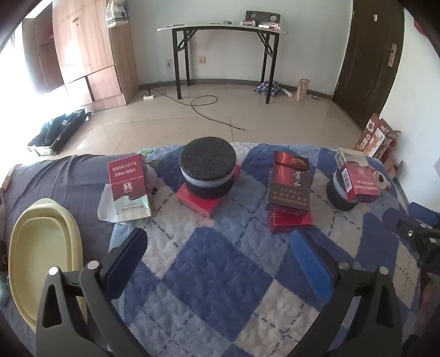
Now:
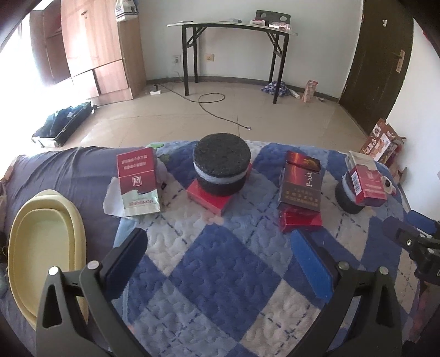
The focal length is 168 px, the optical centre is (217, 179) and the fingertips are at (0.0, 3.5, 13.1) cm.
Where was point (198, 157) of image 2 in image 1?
[184, 162]
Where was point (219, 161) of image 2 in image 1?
[204, 165]
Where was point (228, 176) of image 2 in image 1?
[213, 179]
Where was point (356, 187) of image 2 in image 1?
[346, 184]
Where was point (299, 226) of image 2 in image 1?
[289, 226]
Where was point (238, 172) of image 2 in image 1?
[223, 175]
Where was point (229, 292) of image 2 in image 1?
[221, 293]
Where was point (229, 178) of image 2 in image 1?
[215, 181]
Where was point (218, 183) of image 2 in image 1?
[205, 187]
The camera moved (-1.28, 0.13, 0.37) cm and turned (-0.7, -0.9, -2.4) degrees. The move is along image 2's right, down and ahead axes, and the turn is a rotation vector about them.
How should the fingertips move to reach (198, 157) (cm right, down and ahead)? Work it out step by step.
Match in image 1: (184, 162)
Lens distortion: small
Corrected for the turn = (184, 162) rotated by (0.7, 0.9, 2.4) degrees = (187, 159)
Shift in x = 187 − 198 = -11 px
Pixels from centre = 187 − 217 = -30 px
Depth = (focal length × move right − pixels from centre × move ahead) / shift = (168 × (-1.28) − (-30) × 0.37) / (-11) = (-215.04 − (-11.1)) / (-11) = -203.94 / (-11) = 18.5 cm
Right of the camera = (x − centre x) × depth / focal length = (198 − 217) × 18.5 / 168 = -2.1 cm
Down from the camera = (y − centre y) × depth / focal length = (157 − 179) × 18.5 / 168 = -2.4 cm
Offset = (right, down, depth) − fingertips = (-2.1, -2.4, 18.5) − (0.0, 3.5, 13.1) = (-2.1, -5.9, 5.4) cm
Between the fingers? no
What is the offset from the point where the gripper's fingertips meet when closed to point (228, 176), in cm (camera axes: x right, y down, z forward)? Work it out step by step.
Match in image 1: (213, 179)
Lens distortion: small
Corrected for the turn = (213, 179) rotated by (0.7, 0.9, 2.4) degrees = (216, 177)
Shift in x = 216 − 228 = -12 px
Pixels from centre = 216 − 217 = -1 px
Depth = (focal length × move right − pixels from centre × move ahead) / shift = (168 × (-1.28) − (-1) × 0.37) / (-12) = (-215.04 − (-0.37)) / (-12) = -214.67 / (-12) = 17.9 cm
Right of the camera = (x − centre x) × depth / focal length = (228 − 217) × 17.9 / 168 = 1.2 cm
Down from the camera = (y − centre y) × depth / focal length = (176 − 179) × 17.9 / 168 = -0.3 cm
Offset = (right, down, depth) − fingertips = (1.2, -0.3, 17.9) − (0.0, 3.5, 13.1) = (1.2, -3.8, 4.8) cm
Between the fingers? no
